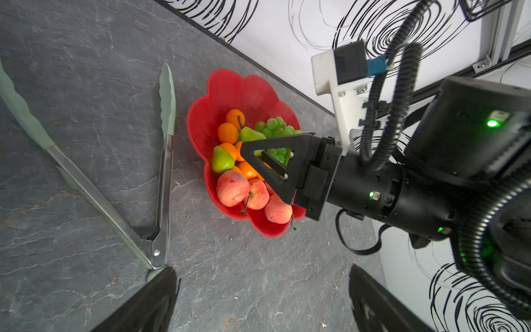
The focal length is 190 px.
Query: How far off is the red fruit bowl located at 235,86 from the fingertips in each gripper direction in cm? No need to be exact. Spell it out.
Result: left by four centimetres / up by six centimetres / forward by twenty-seven centimetres
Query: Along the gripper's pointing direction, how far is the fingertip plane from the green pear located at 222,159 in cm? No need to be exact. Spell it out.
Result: sixteen centimetres
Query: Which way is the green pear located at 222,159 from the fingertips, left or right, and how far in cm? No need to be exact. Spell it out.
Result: left by five centimetres
